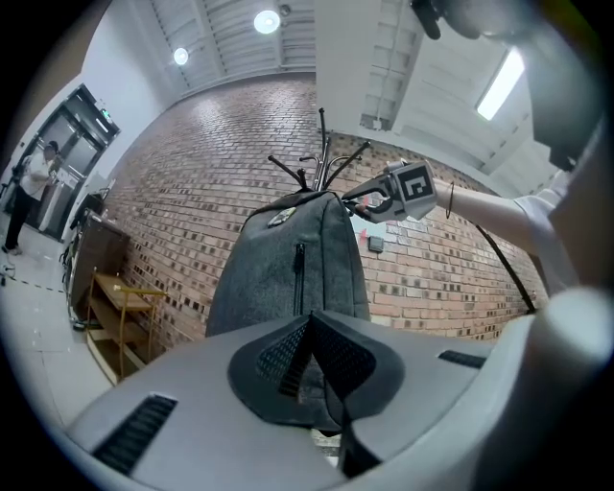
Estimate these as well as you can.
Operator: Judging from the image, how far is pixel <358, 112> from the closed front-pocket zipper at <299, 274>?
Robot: 161.0 cm
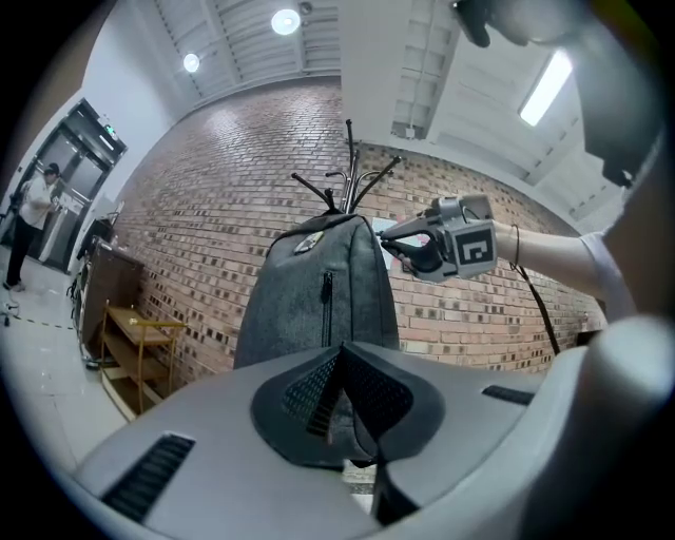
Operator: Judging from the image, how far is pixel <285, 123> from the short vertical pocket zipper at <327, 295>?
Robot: 210.9 cm
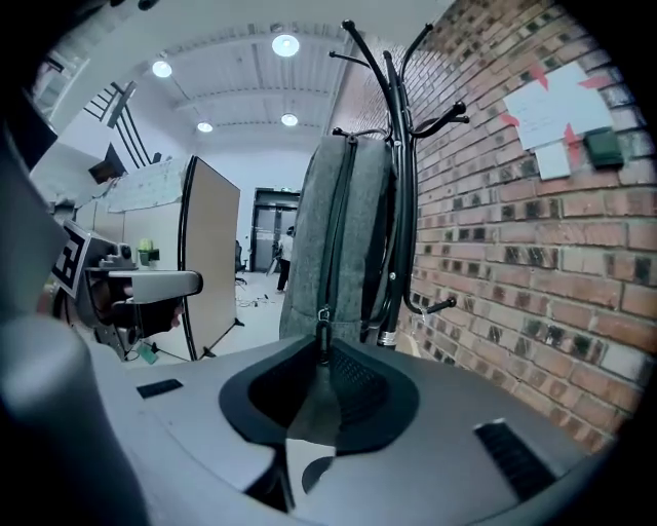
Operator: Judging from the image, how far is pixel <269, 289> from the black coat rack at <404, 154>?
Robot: 389.3 cm
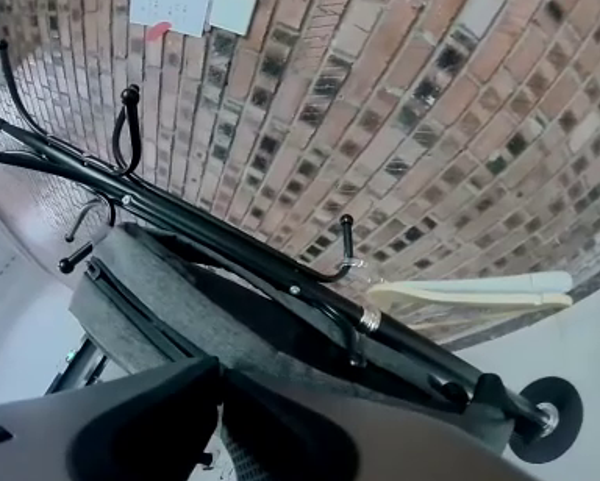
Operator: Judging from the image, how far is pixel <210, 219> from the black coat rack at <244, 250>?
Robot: 6.2 cm
